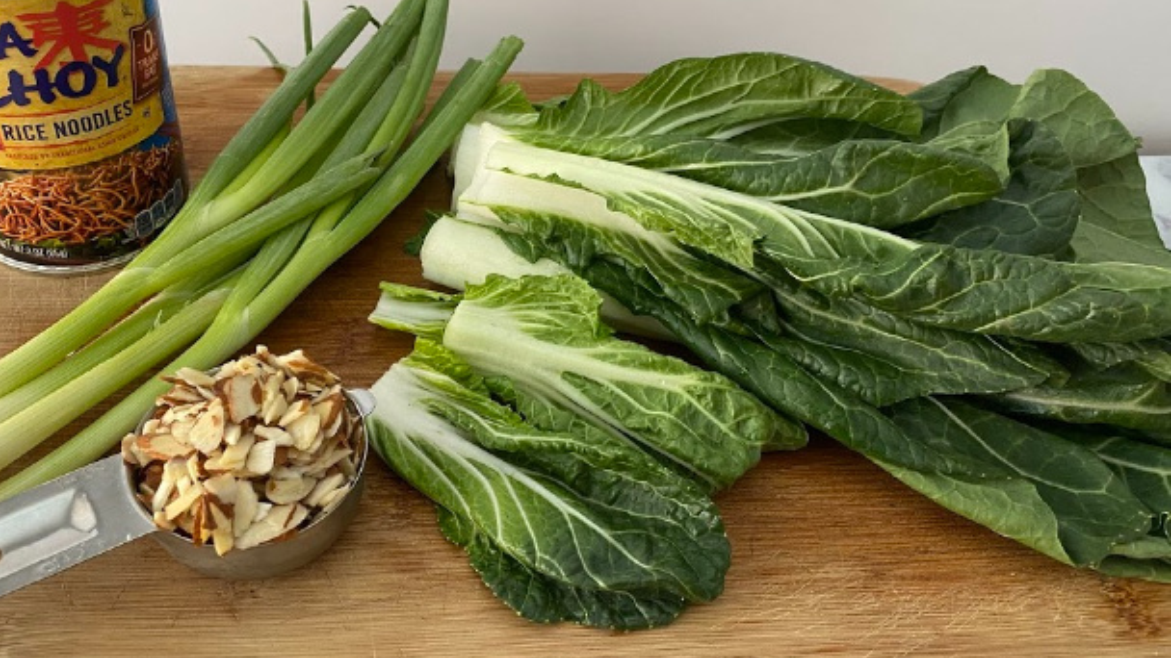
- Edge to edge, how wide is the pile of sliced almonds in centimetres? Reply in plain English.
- Width-wise, the pile of sliced almonds comes in at 6.0cm.
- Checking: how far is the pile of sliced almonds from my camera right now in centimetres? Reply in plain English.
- The pile of sliced almonds sits 44.4cm from the camera.
